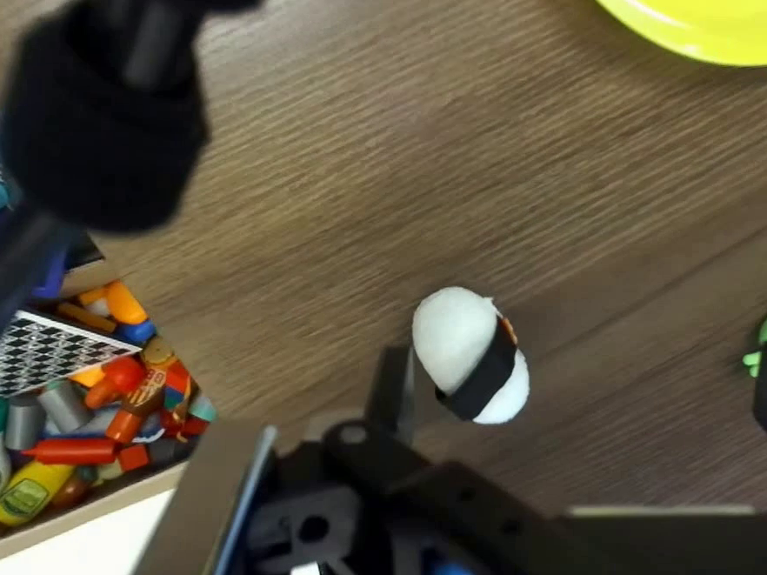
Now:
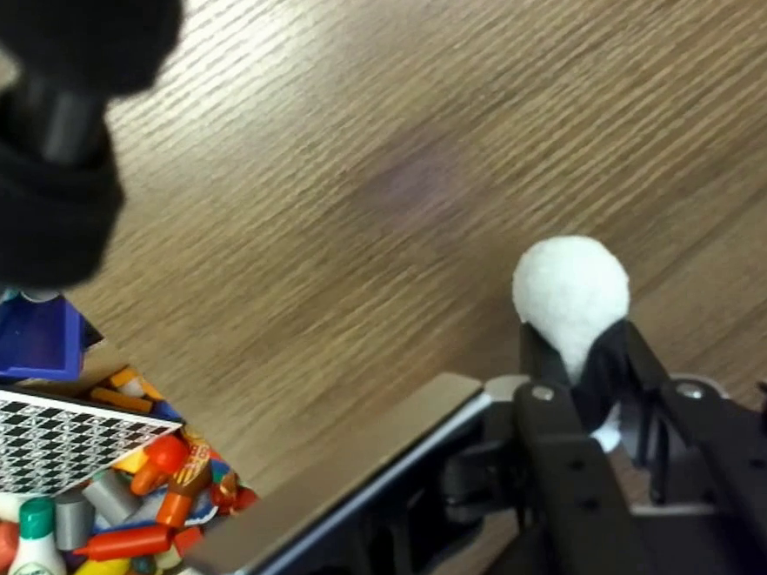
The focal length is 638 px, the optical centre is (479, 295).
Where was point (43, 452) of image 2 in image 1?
[7, 357]
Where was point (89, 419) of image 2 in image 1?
[56, 333]
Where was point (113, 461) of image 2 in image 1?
[70, 373]
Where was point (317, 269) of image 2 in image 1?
[326, 289]
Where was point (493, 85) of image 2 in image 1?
[485, 174]
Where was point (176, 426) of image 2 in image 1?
[136, 350]
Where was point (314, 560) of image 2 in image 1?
on the gripper
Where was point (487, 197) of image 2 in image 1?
[465, 256]
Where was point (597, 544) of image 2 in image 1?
on the gripper
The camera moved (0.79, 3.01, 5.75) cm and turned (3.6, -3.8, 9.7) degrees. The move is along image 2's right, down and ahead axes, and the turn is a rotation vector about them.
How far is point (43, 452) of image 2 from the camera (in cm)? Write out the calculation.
Same point in image 1: (7, 357)
Lens distortion: small
Corrected for the turn = (7, 357) rotated by (-3.6, 3.8, -9.7) degrees = (84, 467)
Parallax in x = 84 − 43 = 41 px
Pixels from centre = 84 − 479 = -395 px
Depth = (focal length × move right − pixels from centre × move ahead) / parallax = (638 × 0.79 − (-395) × 5.75) / 41 = (504.02 − (-2271.25)) / 41 = 2775.27 / 41 = 67.7 cm
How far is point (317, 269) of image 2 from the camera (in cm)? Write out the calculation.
Same point in image 1: (326, 289)
Lens distortion: small
Corrected for the turn = (326, 289) rotated by (-3.6, 3.8, -9.7) degrees = (374, 351)
Parallax in y = 351 − 269 = 82 px
Pixels from centre = 351 − 295 = 56 px
Depth = (focal length × move down − pixels from centre × move ahead) / parallax = (638 × 3.01 − 56 × 5.75) / 82 = (1920.38 − 322) / 82 = 1598.38 / 82 = 19.5 cm
